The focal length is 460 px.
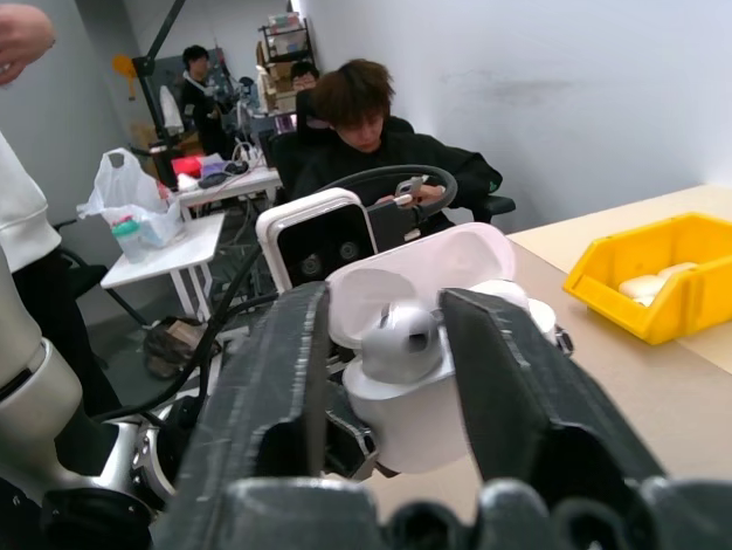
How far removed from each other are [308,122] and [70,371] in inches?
40.47

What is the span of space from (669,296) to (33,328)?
0.477 metres

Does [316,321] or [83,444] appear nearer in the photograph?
[316,321]

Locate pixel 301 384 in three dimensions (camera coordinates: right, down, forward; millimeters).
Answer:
(-9, 14, 61)

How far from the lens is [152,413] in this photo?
1.064ft

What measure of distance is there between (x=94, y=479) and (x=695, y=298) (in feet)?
1.602

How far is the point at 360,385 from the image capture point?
0.145 m

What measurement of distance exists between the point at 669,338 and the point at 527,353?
1.475 feet

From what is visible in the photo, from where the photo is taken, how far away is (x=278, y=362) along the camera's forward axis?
6.4 cm

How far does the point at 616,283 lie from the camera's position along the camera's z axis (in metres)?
0.520

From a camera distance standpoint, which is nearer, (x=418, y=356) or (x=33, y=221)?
(x=418, y=356)

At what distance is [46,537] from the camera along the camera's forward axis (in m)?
0.249

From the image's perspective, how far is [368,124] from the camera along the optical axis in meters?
1.123

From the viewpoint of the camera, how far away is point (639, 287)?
50.0 cm

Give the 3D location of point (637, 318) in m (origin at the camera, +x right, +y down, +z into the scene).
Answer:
(0.254, 0.041, 0.435)

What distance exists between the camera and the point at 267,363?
6.4cm

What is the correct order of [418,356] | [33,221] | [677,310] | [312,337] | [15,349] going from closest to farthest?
1. [312,337]
2. [418,356]
3. [15,349]
4. [677,310]
5. [33,221]

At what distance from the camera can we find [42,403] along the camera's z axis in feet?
0.785

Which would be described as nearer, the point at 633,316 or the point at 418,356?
the point at 418,356

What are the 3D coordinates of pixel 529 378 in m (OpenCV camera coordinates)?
(0.023, 0.014, 0.065)

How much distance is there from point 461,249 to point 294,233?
69mm

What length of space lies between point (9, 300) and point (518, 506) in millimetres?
268

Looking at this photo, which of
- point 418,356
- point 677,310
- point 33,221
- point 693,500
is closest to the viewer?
point 693,500
